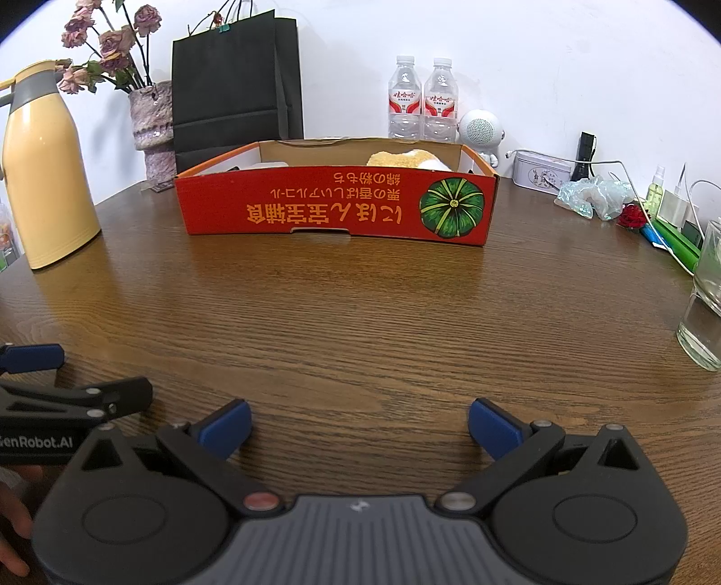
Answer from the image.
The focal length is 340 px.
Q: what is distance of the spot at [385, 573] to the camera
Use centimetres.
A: I'd say 3.9 cm.
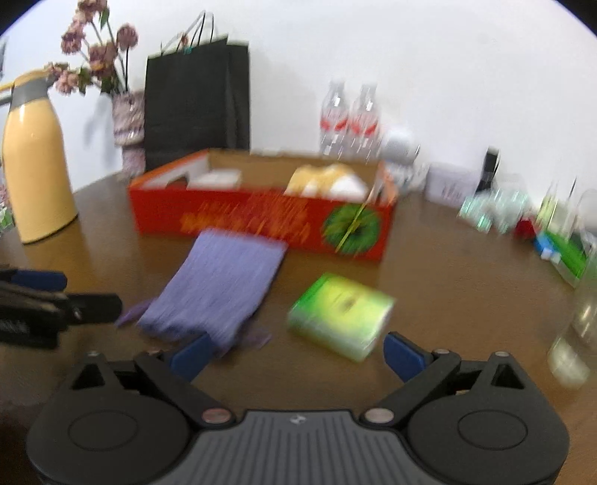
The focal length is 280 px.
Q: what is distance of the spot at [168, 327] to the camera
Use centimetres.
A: I'd say 18.5 cm.
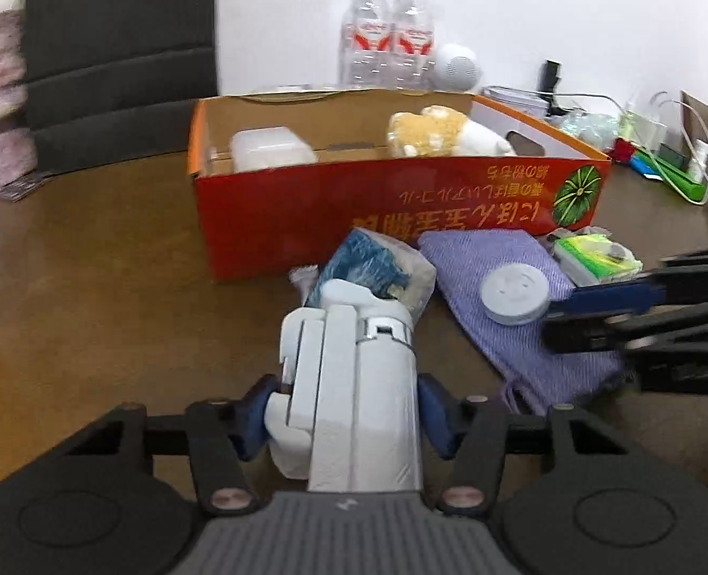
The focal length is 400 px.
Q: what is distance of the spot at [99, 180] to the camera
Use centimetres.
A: I'd say 35.6 cm.
